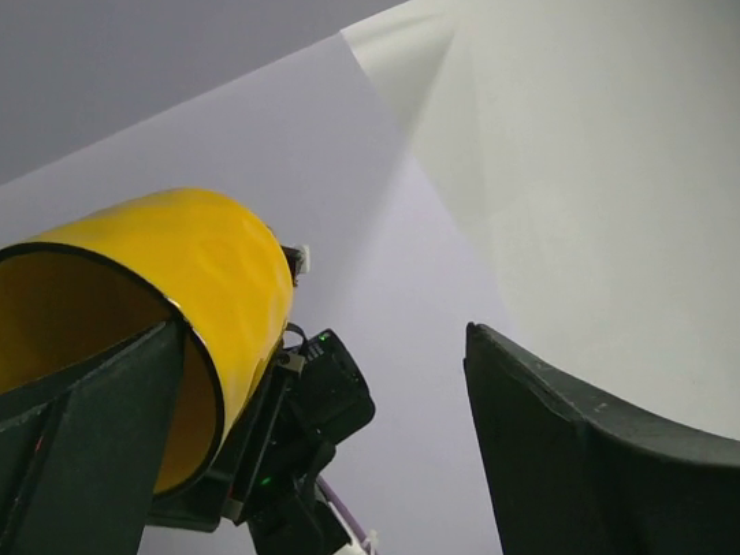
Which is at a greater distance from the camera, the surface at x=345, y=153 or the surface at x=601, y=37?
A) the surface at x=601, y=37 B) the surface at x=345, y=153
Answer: A)
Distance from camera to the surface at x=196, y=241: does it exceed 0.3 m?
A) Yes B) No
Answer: B)
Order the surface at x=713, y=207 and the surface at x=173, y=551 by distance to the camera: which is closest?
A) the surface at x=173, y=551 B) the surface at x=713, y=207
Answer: A)
